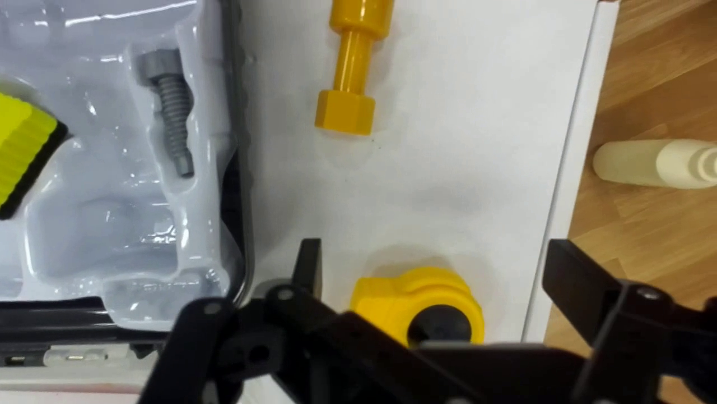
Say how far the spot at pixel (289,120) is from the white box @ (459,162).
9.2 cm.
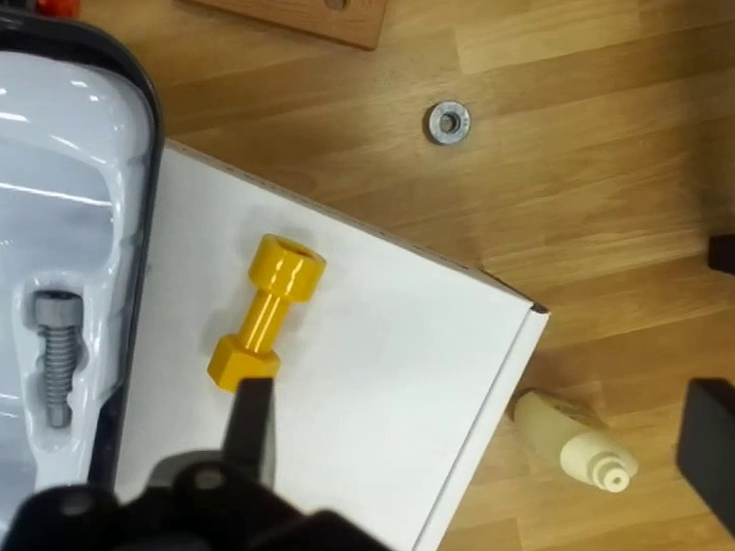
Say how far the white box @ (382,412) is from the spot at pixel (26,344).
15.8 cm.
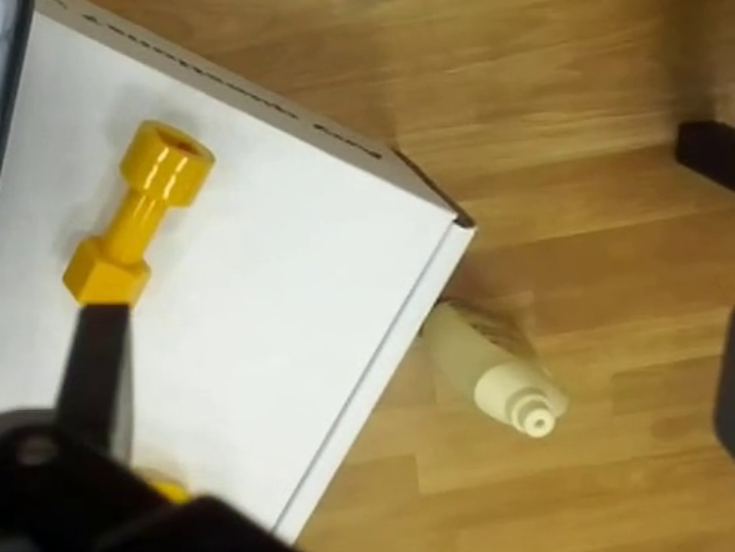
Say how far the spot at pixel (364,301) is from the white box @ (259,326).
4.2 cm.
